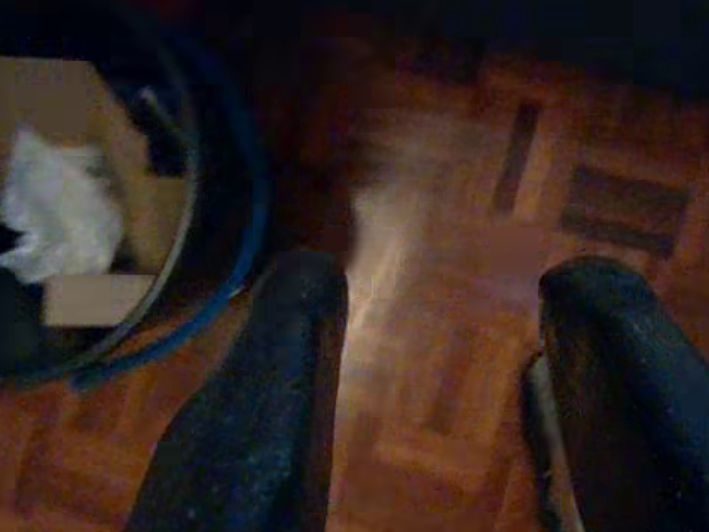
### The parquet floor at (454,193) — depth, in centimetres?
63.3

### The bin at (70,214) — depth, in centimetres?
53.0

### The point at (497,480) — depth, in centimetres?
63.0

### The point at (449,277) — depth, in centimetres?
63.5

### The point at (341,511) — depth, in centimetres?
65.8

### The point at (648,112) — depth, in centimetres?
59.9

